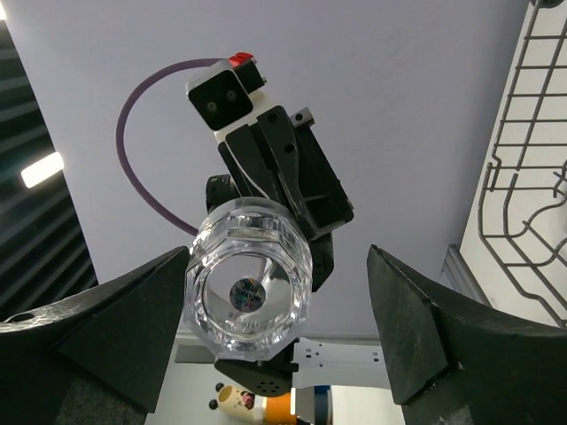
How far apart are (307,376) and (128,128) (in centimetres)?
55.9

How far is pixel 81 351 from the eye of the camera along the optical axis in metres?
0.073

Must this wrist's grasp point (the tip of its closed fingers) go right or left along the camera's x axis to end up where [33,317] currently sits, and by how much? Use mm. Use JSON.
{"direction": "left", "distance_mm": 51}

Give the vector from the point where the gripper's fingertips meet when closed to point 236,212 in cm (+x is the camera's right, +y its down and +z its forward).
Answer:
(-2.1, -1.8, 2.0)

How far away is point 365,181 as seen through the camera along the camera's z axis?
0.720m

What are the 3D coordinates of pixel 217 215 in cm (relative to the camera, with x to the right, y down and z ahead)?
(-3.6, 0.3, 17.4)

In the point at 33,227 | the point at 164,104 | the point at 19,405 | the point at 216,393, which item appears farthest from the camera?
the point at 216,393

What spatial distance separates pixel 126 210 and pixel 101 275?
0.228 meters

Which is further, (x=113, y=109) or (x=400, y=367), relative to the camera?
(x=113, y=109)

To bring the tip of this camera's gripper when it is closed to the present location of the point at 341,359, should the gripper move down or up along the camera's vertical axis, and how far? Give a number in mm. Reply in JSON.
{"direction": "down", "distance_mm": 210}

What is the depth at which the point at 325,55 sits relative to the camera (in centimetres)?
60.4

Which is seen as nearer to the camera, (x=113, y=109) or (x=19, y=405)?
(x=19, y=405)

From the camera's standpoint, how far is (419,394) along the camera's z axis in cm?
8.7

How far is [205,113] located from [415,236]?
2.062 feet

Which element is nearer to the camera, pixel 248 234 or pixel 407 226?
pixel 248 234

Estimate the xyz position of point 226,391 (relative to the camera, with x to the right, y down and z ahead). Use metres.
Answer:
(-0.505, 1.428, 2.729)

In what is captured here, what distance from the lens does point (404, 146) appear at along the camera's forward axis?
67.8cm

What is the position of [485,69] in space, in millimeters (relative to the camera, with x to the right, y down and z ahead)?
(337, -245, 599)

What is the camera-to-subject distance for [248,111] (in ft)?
0.928

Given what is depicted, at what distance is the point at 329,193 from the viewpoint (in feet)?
0.845

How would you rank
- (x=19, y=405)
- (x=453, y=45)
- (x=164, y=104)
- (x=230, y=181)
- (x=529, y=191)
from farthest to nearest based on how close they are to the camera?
(x=164, y=104) → (x=453, y=45) → (x=529, y=191) → (x=230, y=181) → (x=19, y=405)

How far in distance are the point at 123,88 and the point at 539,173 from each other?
69.9 centimetres

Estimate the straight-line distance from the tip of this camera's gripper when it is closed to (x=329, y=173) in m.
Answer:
0.125

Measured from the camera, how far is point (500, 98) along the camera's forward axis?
0.620 m

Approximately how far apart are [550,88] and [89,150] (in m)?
0.805

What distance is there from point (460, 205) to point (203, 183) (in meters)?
0.544

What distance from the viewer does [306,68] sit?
24.29 inches
